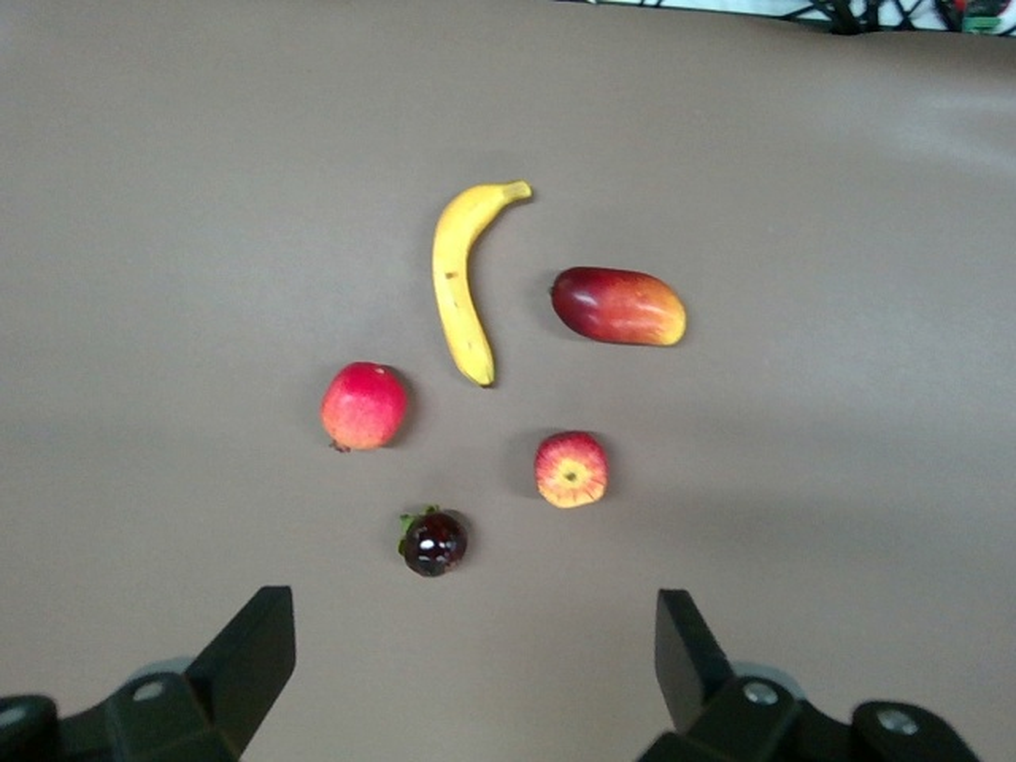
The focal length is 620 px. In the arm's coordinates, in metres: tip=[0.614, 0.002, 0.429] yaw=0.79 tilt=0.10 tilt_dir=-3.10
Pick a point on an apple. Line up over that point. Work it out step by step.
Apple: pixel (570, 470)
Where the gripper would land: (535, 441)
Error right in the picture ≈ 0.032 m
Error up in the picture ≈ -0.019 m
Picture right, in the arm's axes = (cos(yaw), sin(yaw)) = (cos(0.79), sin(0.79)) = (0.704, 0.710)
Picture up, in the arm's axes = (-sin(yaw), cos(yaw)) = (-0.710, 0.704)
Move = error right · picture right + error up · picture up = 0.032 · (0.704, 0.710) + (-0.019) · (-0.710, 0.704) = (0.036, 0.009) m
Target = tip + move = (0.614, 0.002) + (0.036, 0.009) = (0.650, 0.011) m
Distance to move = √(0.036² + 0.009²) = 0.037 m
Lined up already (within 0.02 m)? 0.037 ≥ 0.02, so no
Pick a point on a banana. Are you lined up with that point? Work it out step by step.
Banana: pixel (459, 283)
Where the gripper would land: (535, 441)
Error right in the picture ≈ -0.064 m
Error up in the picture ≈ 0.149 m
Picture right, in the arm's axes = (cos(yaw), sin(yaw)) = (cos(0.79), sin(0.79)) = (0.704, 0.710)
Picture up, in the arm's axes = (-sin(yaw), cos(yaw)) = (-0.710, 0.704)
Move = error right · picture right + error up · picture up = -0.064 · (0.704, 0.710) + 0.149 · (-0.710, 0.704) = (-0.151, 0.059) m
Target = tip + move = (0.614, 0.002) + (-0.151, 0.059) = (0.463, 0.061) m
Distance to move = √((-0.151)² + 0.059²) = 0.162 m
Lined up (within 0.02 m)? 0.162 ≥ 0.02, so no
